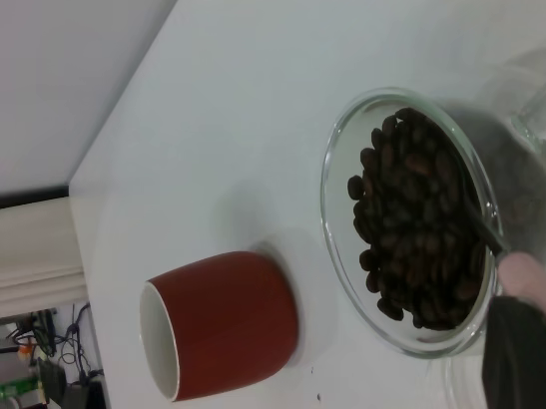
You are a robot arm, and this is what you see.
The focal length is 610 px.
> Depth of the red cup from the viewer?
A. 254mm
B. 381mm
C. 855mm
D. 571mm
B.
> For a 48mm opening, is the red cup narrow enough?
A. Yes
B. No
B.
